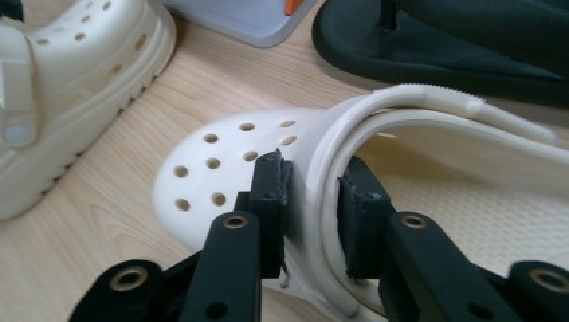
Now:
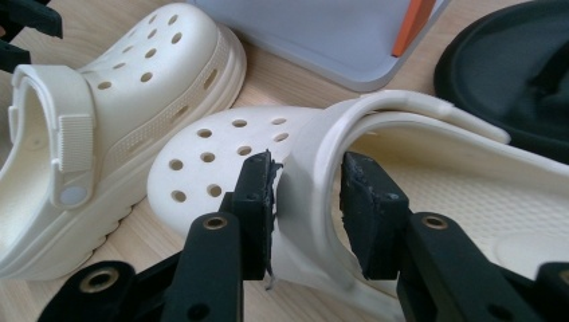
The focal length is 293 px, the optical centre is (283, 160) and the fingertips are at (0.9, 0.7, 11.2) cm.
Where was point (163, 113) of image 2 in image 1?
[98, 69]
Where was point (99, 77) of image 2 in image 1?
[39, 36]
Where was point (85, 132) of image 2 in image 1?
[23, 77]
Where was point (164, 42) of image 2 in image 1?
[96, 9]
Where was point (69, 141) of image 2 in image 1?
[9, 83]
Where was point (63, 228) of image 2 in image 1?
[12, 166]
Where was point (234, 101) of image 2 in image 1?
[166, 64]
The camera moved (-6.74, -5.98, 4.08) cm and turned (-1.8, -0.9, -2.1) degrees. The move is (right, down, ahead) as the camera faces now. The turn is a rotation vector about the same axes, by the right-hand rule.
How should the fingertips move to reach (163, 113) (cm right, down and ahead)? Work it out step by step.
Match in image 1: (98, 69)
Lens distortion: small
Without the rotation = (98, 69) rotated by (1.8, 0.9, 2.1) degrees = (106, 53)
Parallax in y = 53 - 113 = -60 px
Pixels from centre = 53 - 160 = -107 px
Depth = (focal length × move down - pixels from centre × move ahead) / parallax = (293 × (-5.98) - (-107) × 4.08) / (-60) = (-1752.14 - (-436.56)) / (-60) = -1315.58 / (-60) = 21.9 cm
Right of the camera = (x - centre x) × depth / focal length = (163 - 283) × 21.9 / 293 = -9.0 cm
Down from the camera = (y - centre y) × depth / focal length = (113 - 160) × 21.9 / 293 = -3.5 cm
Offset = (right, down, depth) - fingertips = (-9.0, -3.5, 21.9) - (0.9, 0.7, 11.2) = (-9.9, -4.2, 10.7) cm
Would the fingertips close on that exact spot? no
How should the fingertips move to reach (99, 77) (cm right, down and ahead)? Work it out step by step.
Match in image 1: (39, 36)
Lens distortion: small
Without the rotation = (39, 36) rotated by (1.8, 0.9, 2.1) degrees = (48, 18)
Parallax in y = 18 - 77 = -59 px
Pixels from centre = 18 - 160 = -142 px
Depth = (focal length × move down - pixels from centre × move ahead) / parallax = (293 × (-5.98) - (-142) × 4.08) / (-59) = (-1752.14 - (-579.36)) / (-59) = -1172.78 / (-59) = 19.9 cm
Right of the camera ≈ -12.7 cm
Down from the camera ≈ -5.7 cm
Offset = (right, down, depth) - fingertips = (-12.7, -5.7, 19.9) - (0.9, 0.7, 11.2) = (-13.6, -6.4, 8.7) cm
Would the fingertips close on that exact spot? no
